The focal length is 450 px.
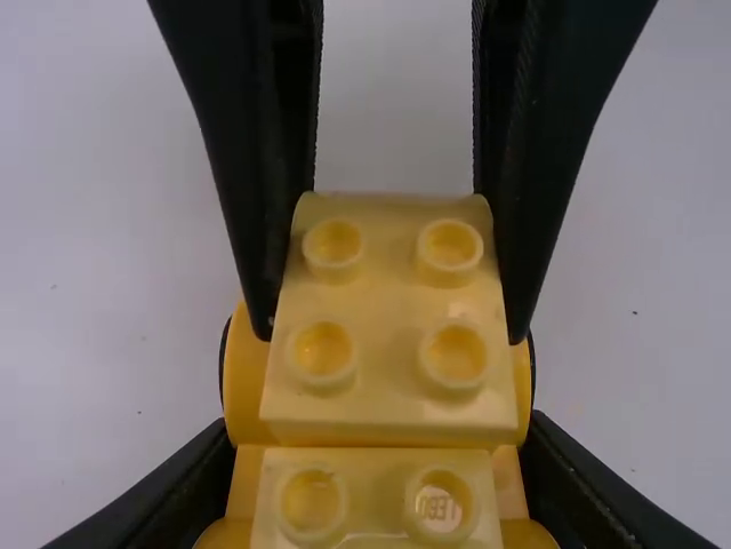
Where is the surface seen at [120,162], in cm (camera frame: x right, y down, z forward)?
(-9.3, -4.2, 16.1)

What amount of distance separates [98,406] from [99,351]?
0.016 meters

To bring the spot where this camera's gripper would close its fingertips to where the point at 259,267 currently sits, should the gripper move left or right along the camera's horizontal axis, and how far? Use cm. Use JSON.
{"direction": "left", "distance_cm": 1.7}

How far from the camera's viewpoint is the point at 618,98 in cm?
17.4

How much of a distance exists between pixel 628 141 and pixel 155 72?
0.195 metres

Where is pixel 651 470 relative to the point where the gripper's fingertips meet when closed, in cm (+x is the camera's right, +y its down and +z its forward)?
(6.1, 0.8, 0.3)

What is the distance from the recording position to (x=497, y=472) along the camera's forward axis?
7.6 centimetres

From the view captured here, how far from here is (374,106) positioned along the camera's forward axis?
175 mm

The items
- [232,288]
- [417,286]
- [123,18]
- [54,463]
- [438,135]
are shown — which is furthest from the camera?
[123,18]

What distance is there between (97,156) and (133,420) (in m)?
0.107

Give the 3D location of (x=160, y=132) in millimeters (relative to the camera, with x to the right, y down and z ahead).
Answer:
(-83, -56, 171)

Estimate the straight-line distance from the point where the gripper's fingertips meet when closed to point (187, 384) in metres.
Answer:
0.051

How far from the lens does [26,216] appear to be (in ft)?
0.483

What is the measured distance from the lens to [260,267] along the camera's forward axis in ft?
0.214

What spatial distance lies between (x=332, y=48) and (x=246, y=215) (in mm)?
169

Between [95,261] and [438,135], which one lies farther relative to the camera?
[438,135]

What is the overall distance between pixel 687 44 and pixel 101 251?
24.8 cm

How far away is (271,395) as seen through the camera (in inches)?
2.41

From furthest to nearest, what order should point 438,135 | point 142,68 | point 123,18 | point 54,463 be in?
point 123,18 > point 142,68 > point 438,135 > point 54,463

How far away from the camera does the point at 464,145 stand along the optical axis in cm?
16.0

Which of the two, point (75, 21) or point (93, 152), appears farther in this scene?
point (75, 21)

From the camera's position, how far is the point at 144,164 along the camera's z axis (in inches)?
6.31

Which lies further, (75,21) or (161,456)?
(75,21)

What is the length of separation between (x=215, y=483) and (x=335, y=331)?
2.9 centimetres

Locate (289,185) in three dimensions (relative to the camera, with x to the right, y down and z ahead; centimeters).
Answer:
(-1.6, -1.7, 8.1)

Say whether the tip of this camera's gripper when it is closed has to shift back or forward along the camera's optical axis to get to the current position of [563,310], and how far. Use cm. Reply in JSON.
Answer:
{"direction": "forward", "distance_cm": 2.6}

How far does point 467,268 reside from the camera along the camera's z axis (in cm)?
6.6
